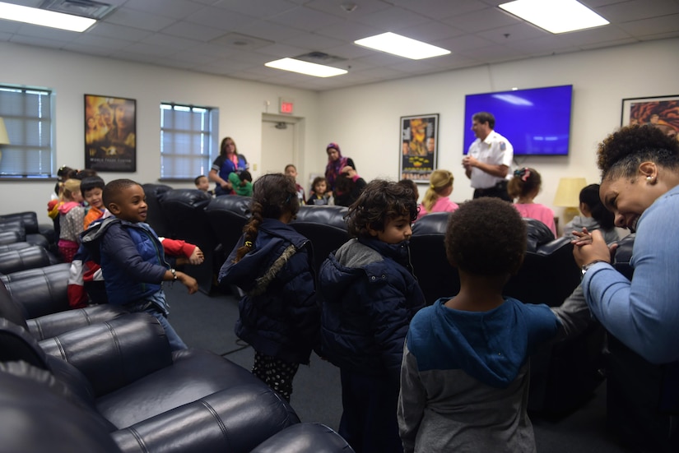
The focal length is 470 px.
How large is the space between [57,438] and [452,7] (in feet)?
15.7

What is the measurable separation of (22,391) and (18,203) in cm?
695

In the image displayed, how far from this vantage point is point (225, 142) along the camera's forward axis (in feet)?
21.7

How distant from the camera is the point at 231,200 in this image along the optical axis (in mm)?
3508

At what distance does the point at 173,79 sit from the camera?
7395 millimetres

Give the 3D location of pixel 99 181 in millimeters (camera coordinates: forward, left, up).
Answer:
(3197, 1641, 309)

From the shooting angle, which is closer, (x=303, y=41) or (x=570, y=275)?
(x=570, y=275)

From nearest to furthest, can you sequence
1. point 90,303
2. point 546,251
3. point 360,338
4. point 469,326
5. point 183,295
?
point 469,326, point 360,338, point 546,251, point 90,303, point 183,295

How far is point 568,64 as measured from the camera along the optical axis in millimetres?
5844

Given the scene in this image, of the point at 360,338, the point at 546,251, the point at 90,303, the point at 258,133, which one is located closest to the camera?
the point at 360,338

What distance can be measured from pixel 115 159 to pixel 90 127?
54 cm

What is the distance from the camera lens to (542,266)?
1890 mm

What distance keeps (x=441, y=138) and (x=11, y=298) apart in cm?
654

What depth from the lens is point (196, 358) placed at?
1.83m

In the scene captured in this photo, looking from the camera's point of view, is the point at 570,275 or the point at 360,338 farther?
the point at 570,275

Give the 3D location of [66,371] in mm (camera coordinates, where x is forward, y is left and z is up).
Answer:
(1354, 790, -419)

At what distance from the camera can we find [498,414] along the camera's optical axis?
100 cm

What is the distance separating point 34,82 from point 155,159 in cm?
182

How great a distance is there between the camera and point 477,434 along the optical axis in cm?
100

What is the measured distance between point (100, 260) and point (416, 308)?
1511mm

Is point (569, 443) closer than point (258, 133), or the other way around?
point (569, 443)

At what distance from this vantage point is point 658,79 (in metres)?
5.17

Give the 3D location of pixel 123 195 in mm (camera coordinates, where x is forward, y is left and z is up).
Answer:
(2162, 995, 144)
